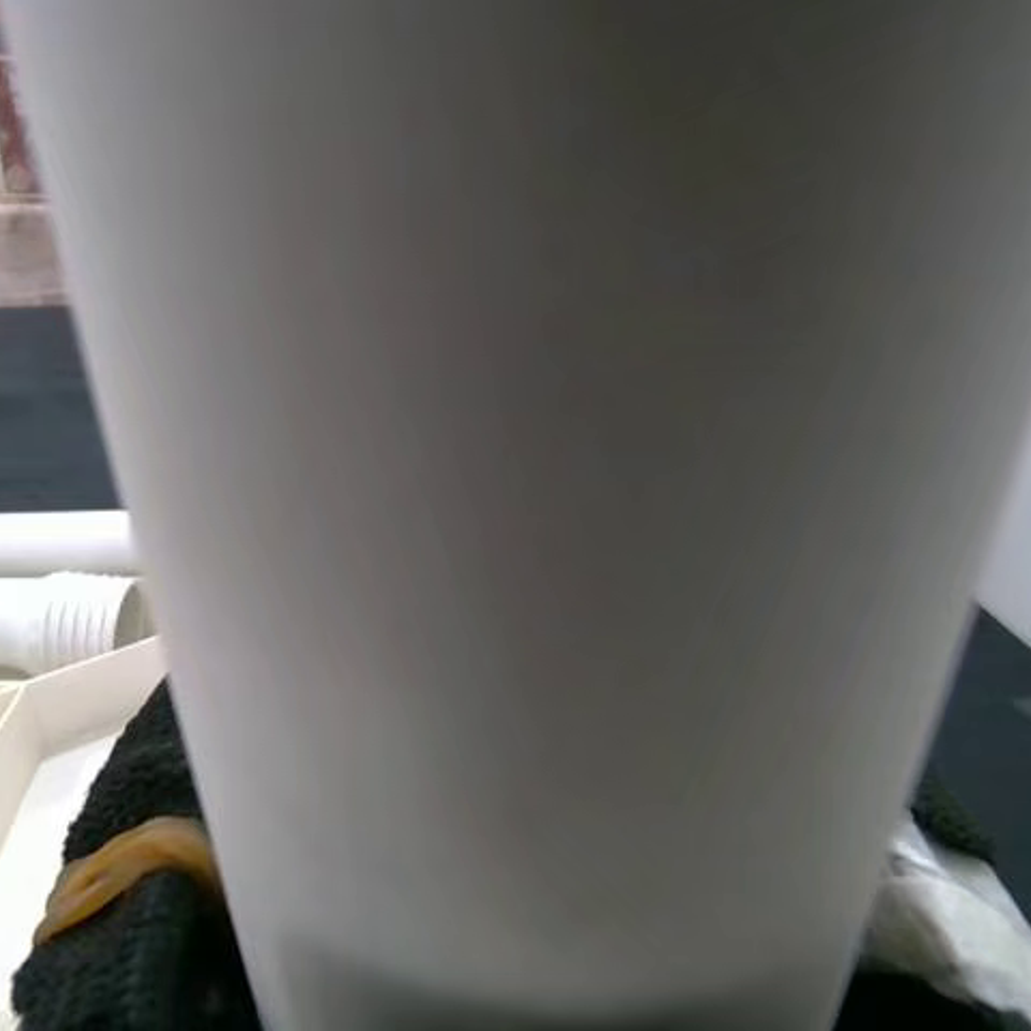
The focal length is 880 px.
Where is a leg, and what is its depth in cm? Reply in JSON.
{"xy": [546, 495], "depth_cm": 4.2}
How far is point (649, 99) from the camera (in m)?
0.035
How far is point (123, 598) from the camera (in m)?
0.349
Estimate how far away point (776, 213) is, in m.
0.037
